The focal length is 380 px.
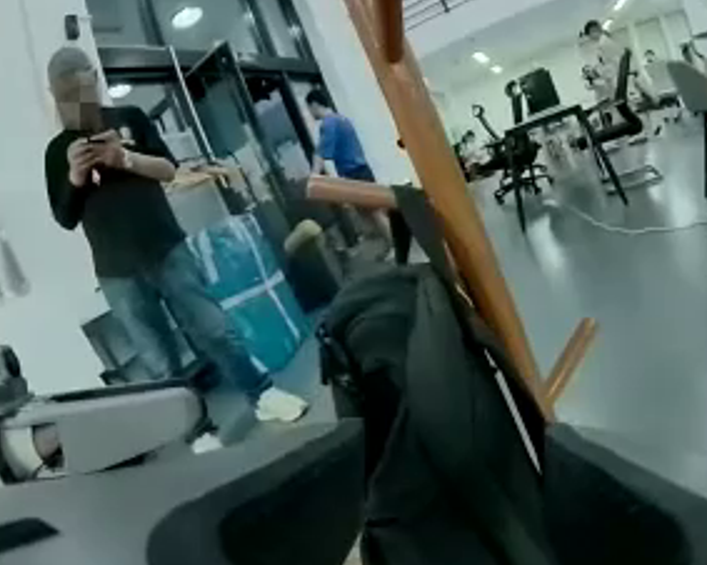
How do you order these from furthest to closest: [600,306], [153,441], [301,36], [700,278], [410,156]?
[301,36] > [600,306] > [700,278] > [410,156] > [153,441]

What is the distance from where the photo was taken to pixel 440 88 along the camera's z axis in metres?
5.524

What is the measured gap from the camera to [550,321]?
143.0 cm

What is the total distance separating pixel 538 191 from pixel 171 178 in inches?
123.29

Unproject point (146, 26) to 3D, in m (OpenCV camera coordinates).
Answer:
(-2.166, -2.375, 3.135)

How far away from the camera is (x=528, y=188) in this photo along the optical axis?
3604mm

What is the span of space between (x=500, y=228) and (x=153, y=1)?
4096 mm

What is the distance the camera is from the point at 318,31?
474.3 centimetres

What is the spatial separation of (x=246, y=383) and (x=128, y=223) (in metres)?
0.811

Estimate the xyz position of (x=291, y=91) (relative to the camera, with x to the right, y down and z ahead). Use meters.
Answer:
(-0.872, -2.369, 4.475)

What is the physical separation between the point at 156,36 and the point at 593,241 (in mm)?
4183

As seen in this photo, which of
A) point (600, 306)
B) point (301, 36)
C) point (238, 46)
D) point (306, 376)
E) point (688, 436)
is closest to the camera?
point (688, 436)

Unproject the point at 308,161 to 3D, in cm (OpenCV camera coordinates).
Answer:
(-58.8, -146.9, 455.5)

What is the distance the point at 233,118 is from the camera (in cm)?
327.0

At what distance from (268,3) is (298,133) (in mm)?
1982

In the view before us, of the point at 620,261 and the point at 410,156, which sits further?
the point at 620,261

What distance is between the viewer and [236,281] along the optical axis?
2.152 meters

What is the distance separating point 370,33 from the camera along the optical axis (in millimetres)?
225

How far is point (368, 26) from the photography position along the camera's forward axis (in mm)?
224

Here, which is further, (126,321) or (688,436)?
(126,321)

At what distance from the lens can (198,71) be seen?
10.751 ft

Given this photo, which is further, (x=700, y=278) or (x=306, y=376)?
(x=306, y=376)

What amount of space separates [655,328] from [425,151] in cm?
122.1
